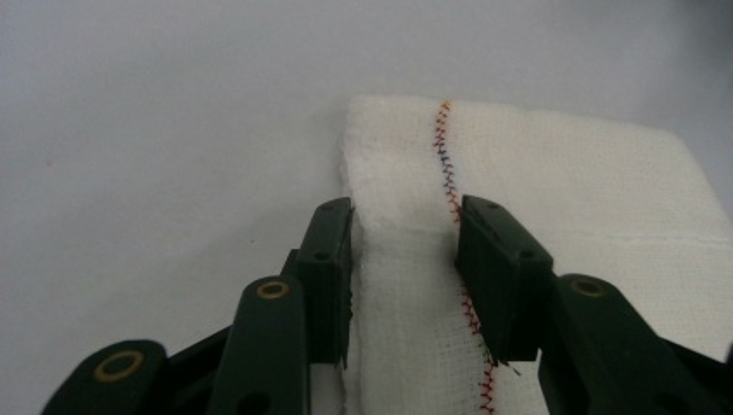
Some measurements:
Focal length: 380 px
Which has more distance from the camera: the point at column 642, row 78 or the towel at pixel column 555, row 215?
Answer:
point at column 642, row 78
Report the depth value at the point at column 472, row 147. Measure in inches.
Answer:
4.2
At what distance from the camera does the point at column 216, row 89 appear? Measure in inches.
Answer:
5.0
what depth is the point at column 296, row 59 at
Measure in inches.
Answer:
5.5
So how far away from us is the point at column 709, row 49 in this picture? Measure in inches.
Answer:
7.8
